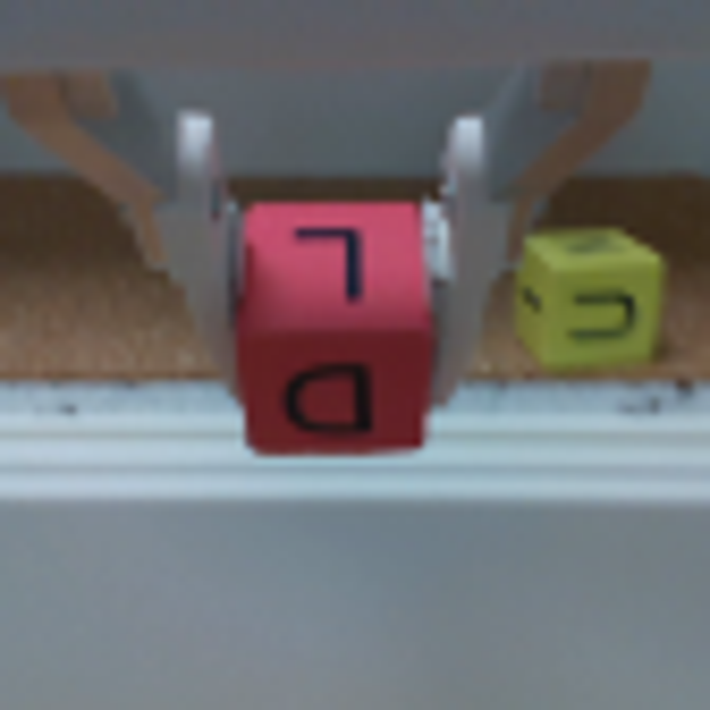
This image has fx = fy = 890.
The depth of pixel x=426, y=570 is 255 millimetres.
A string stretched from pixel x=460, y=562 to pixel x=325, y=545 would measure 39 millimetres.
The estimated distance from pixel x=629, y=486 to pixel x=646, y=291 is 65 millimetres.
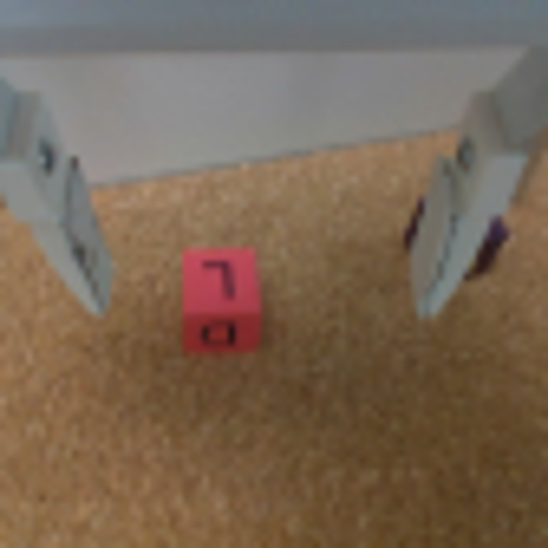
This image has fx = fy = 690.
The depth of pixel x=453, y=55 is 374 millimetres.
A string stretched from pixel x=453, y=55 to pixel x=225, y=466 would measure 246 millimetres.
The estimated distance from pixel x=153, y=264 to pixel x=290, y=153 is 107 millimetres.
